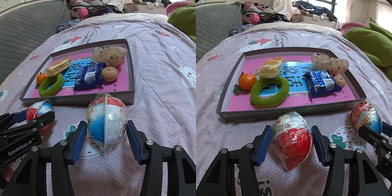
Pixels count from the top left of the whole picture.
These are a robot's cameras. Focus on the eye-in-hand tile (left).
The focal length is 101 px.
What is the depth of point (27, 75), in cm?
33.1
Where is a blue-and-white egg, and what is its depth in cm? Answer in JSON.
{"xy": [106, 122], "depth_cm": 9.6}
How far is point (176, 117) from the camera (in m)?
0.13
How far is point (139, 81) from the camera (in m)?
0.20
